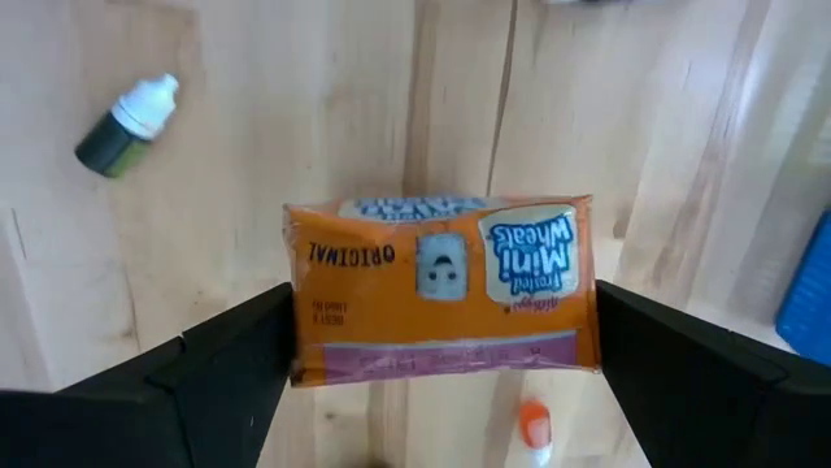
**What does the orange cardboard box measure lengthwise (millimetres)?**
approx. 66 millimeters

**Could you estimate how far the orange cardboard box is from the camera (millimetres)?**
approx. 90 millimeters

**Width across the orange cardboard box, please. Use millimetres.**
approx. 40 millimeters

